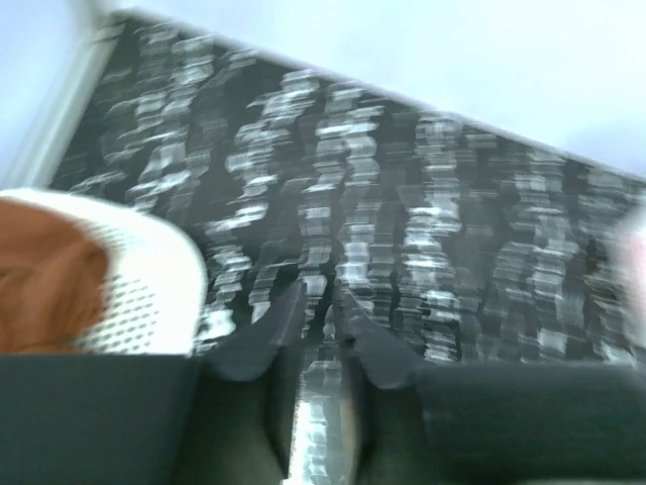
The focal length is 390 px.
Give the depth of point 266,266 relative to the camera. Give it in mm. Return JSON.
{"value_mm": 496}

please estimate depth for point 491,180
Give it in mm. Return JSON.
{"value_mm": 627}

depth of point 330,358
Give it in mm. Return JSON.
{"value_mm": 483}

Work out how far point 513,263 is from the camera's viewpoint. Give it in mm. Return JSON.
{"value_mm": 592}

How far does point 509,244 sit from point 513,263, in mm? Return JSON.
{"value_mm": 30}

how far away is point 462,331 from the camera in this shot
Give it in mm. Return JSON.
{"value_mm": 538}

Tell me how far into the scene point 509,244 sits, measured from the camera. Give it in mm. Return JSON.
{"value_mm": 600}

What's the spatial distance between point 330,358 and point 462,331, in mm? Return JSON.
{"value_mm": 191}

